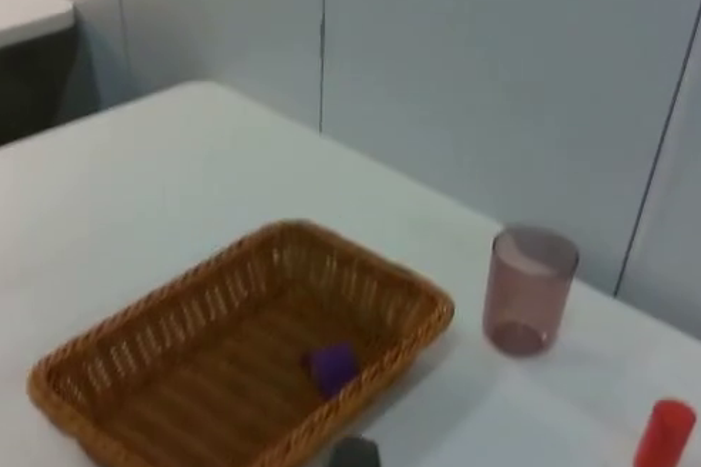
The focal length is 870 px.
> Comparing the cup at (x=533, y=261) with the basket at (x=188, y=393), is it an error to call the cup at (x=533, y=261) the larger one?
yes
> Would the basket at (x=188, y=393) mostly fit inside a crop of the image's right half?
no
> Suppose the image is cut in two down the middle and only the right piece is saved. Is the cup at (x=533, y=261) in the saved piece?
yes
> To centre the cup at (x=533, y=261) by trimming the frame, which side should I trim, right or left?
left
